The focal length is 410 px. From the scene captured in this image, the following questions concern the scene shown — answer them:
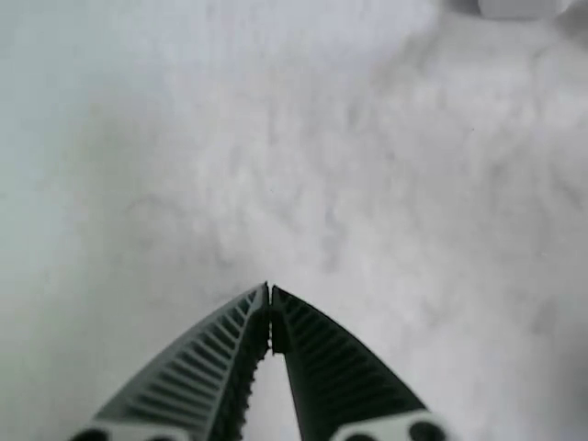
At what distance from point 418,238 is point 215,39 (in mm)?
121

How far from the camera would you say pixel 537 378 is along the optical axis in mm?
142

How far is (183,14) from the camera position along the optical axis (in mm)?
186

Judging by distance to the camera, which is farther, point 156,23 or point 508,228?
point 156,23

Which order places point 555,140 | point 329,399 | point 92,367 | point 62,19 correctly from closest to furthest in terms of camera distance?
point 329,399 < point 555,140 < point 92,367 < point 62,19

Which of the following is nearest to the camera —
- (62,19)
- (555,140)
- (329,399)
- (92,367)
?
(329,399)

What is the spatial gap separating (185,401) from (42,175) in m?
0.159

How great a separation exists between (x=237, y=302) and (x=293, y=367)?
1.04 inches

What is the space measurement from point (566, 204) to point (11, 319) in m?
0.235

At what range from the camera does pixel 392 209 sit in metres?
0.158

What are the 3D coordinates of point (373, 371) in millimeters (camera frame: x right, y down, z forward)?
(18, 34, 93)

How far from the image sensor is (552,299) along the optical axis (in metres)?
0.143

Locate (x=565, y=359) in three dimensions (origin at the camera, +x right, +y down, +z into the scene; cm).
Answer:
(9.2, 4.7, 14.1)

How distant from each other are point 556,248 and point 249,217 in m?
0.113

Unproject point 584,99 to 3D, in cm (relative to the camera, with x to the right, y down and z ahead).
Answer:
(10.3, -4.3, 14.6)

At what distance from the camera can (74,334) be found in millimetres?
183

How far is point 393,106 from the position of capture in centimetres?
16.1

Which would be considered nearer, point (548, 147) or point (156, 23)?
point (548, 147)

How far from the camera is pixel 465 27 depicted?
0.158 metres

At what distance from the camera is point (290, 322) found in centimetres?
11.1

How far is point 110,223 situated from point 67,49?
0.089 m

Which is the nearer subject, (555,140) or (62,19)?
(555,140)

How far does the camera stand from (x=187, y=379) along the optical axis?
0.089 m
